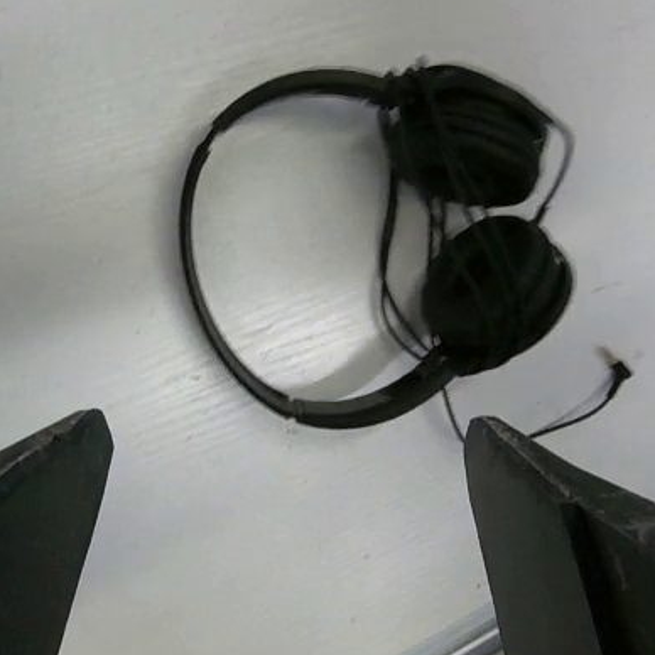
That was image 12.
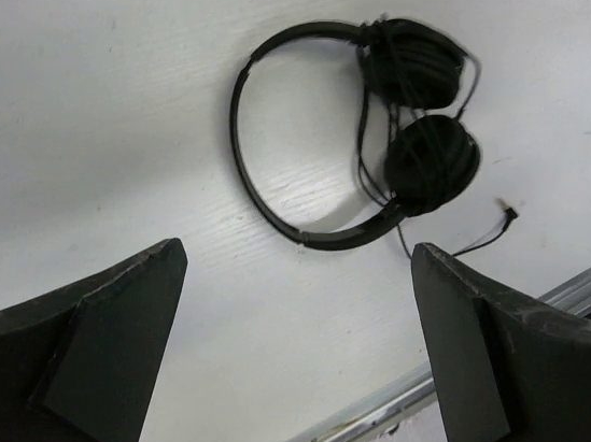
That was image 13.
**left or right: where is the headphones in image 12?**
Right.

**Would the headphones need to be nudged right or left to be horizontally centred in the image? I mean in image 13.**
Left.

